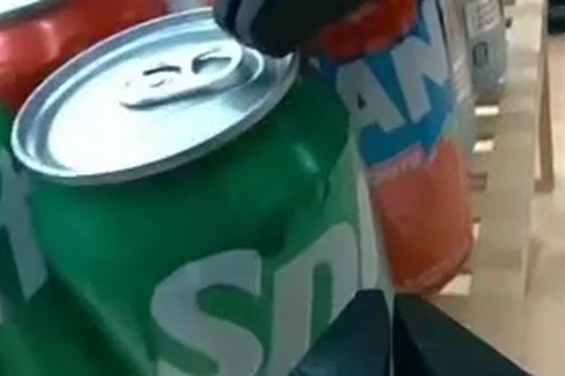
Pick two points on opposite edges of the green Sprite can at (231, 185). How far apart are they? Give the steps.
True size ~ 5.9 cm
Opposite edges: (78, 299), (343, 104)
Apparent size = sqrt((343 - 78)**2 + (299 - 104)**2) = 329 px
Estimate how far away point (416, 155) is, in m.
0.19
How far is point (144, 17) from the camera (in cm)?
19.4
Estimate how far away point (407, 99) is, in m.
0.17
